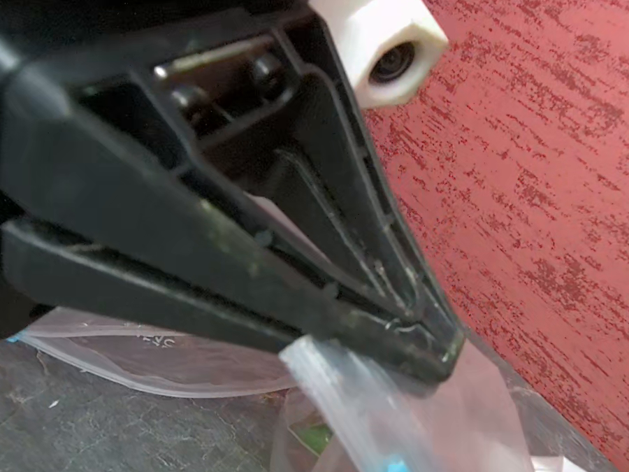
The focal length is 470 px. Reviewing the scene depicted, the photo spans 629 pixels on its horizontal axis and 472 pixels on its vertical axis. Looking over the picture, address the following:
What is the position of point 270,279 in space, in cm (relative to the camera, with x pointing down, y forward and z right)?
(0.7, 8.0, -0.6)

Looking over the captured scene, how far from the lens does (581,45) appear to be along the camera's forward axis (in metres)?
0.434

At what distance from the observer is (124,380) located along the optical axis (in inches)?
14.22

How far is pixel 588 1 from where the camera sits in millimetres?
427

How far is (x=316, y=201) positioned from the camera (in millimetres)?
114

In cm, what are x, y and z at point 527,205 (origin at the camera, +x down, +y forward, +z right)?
(-3.3, 49.5, 24.1)

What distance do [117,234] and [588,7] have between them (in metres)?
0.507

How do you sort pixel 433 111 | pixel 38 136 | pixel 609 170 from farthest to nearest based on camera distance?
pixel 433 111 > pixel 609 170 > pixel 38 136

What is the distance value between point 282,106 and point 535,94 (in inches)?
18.31

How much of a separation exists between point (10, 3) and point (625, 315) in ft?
1.632

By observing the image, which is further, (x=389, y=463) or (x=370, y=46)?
(x=370, y=46)

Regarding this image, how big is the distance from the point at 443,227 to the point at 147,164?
54.9 centimetres

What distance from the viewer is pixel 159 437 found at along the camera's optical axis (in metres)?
0.334

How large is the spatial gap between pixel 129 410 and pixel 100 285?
0.283m

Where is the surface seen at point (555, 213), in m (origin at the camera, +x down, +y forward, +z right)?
(-0.024, 0.468, 0.262)

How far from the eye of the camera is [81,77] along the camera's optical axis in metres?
0.073

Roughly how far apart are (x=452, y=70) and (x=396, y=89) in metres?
0.440

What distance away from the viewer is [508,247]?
1.695 feet

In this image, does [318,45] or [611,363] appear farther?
[611,363]

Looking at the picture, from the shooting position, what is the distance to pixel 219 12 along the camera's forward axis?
0.095m

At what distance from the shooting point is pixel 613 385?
42.6 centimetres

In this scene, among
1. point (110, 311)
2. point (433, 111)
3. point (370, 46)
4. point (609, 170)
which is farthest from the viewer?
point (433, 111)

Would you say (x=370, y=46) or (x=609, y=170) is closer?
(x=370, y=46)
